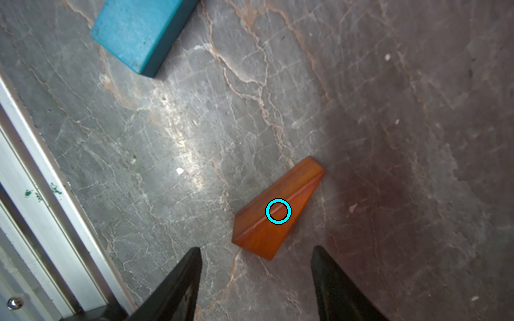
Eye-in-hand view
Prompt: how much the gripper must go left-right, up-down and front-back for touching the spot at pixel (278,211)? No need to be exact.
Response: Right: 1 cm, then up: 2 cm, then forward: 1 cm

